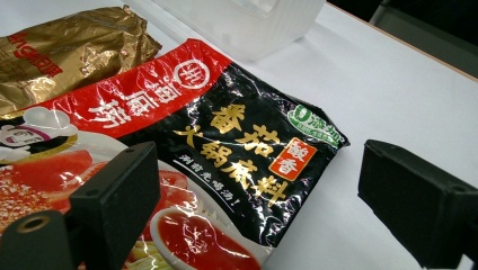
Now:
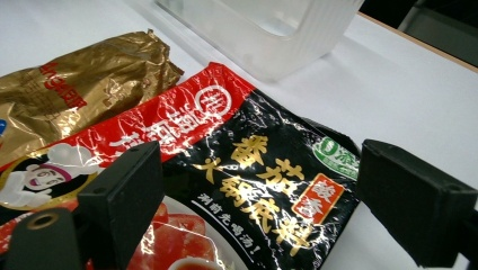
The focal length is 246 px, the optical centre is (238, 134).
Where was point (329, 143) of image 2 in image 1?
[302, 110]
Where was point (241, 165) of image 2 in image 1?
[221, 131]
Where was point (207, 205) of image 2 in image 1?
[189, 164]
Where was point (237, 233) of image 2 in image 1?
[218, 188]
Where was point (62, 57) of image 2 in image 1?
[32, 28]
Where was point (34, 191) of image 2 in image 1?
[11, 147]
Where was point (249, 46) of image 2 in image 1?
[226, 25]
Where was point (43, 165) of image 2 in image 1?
[19, 127]
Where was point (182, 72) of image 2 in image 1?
[160, 46]
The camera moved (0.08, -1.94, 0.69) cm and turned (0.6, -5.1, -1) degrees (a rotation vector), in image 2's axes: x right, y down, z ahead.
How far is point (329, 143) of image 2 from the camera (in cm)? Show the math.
Match in image 1: (302, 110)
Lens distortion: small
Without the rotation = (302, 110) rotated by (-0.6, 5.1, 1) degrees = (326, 113)
Shift in y = 113 - 143 = -30 px
Pixels from centre = 113 - 134 = -21 px
Depth = (focal length * move down - pixels from centre * move ahead) / shift = (246 * (-1.94) - (-21) * 0.69) / (-30) = (-477.24 - (-14.49)) / (-30) = -462.75 / (-30) = 15.4 cm
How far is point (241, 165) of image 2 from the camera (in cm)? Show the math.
Match in image 1: (221, 131)
Lens distortion: small
Without the rotation = (221, 131) rotated by (-0.6, 5.1, 1) degrees = (243, 133)
Shift in y = 133 - 165 = -32 px
Pixels from centre = 133 - 134 = -1 px
Depth = (focal length * move down - pixels from centre * move ahead) / shift = (246 * (-1.94) - (-1) * 0.69) / (-32) = (-477.24 - (-0.69)) / (-32) = -476.55 / (-32) = 14.9 cm
